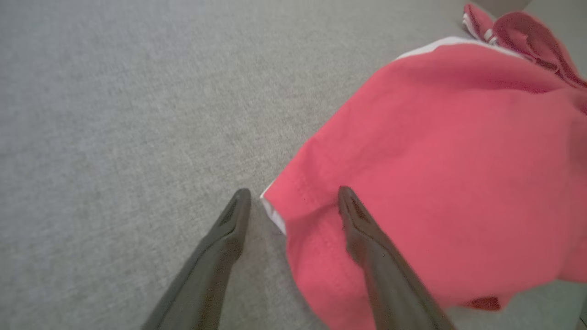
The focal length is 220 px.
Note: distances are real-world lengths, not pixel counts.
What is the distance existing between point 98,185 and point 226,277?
7.0cm

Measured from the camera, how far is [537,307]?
138 mm

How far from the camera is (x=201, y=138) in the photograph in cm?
11.3

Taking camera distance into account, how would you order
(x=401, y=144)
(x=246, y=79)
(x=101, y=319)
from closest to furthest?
(x=101, y=319) → (x=401, y=144) → (x=246, y=79)

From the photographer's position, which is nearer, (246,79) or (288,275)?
(288,275)

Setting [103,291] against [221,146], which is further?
[221,146]

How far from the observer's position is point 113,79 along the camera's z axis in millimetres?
117

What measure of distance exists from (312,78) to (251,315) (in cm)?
14.3

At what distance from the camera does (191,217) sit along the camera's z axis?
0.10 metres

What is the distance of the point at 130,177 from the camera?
9.7 cm

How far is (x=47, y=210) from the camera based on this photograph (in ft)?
0.27

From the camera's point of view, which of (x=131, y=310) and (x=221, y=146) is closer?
(x=131, y=310)

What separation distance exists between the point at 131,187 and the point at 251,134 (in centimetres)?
6.1

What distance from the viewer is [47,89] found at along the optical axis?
10.5 centimetres

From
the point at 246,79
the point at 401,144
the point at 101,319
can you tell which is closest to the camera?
the point at 101,319

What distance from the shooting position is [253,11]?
178 millimetres

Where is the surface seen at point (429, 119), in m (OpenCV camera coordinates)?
(0.072, -0.030, 0.118)

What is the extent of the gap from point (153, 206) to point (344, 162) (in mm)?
88

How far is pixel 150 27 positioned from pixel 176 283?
164 millimetres

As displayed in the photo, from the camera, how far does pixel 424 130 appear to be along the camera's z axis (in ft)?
0.38

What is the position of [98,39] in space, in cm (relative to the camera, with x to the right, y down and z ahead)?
(-11.8, -8.2, 12.8)

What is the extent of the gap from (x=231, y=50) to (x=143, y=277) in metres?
0.14

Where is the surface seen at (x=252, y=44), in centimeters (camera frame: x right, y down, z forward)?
(-2.9, -9.2, 15.6)
